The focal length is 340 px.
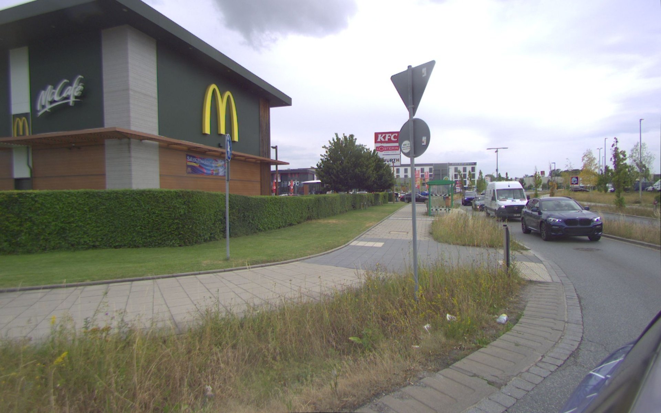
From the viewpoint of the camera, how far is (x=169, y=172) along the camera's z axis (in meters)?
17.2

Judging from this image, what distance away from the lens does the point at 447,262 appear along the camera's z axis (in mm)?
8577

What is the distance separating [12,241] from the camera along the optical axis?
8.97 metres

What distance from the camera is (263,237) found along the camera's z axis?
39.9ft

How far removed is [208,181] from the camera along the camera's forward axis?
65.9 feet

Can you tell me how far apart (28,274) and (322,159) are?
2545cm

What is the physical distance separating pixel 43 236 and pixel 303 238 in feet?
24.3

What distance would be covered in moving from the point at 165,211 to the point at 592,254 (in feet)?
41.4

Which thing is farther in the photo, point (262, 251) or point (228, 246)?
point (228, 246)

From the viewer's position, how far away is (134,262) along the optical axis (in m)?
7.96

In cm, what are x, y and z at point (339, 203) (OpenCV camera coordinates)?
(93, 10, 2433)

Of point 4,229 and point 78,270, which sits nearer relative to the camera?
point 78,270

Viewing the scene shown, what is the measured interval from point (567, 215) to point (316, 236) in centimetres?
948

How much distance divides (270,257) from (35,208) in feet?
21.2

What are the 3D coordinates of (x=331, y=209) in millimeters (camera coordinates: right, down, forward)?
(369, 465, 22686)

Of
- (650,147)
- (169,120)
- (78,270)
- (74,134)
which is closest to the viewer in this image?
(78,270)

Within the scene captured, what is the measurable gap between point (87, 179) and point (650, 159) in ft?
169

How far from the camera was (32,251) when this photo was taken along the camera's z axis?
907cm

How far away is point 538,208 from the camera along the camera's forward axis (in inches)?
573

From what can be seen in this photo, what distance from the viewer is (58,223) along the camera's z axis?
9.25 meters

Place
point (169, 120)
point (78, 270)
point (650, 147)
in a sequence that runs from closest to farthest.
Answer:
point (78, 270) → point (169, 120) → point (650, 147)

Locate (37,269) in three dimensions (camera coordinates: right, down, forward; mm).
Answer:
(-6004, 1334, 7112)

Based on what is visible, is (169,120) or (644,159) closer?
(169,120)
